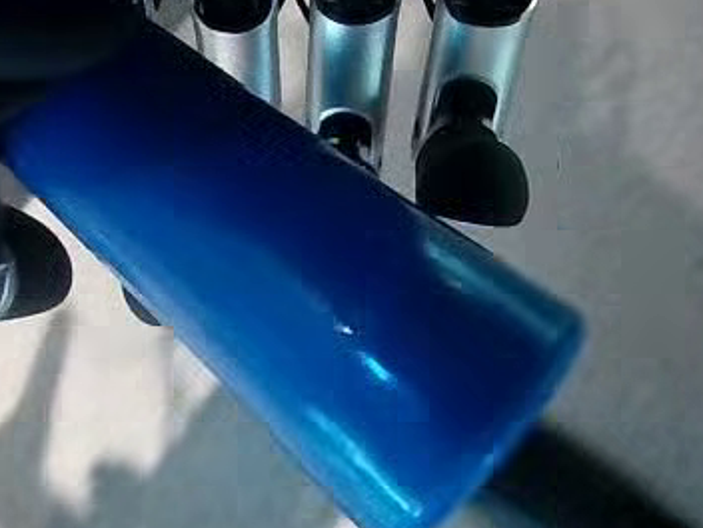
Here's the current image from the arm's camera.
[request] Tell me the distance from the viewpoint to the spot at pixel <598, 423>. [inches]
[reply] Roughly 16.5 in.
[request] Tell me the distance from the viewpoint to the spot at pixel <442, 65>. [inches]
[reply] Roughly 5.4 in.
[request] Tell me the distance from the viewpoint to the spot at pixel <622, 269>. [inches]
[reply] Roughly 17.4 in.
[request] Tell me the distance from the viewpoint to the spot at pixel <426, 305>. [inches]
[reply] Roughly 2.9 in.
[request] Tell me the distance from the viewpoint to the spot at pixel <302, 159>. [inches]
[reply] Roughly 3.3 in.
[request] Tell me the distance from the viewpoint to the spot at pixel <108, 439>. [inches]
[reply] Roughly 15.6 in.
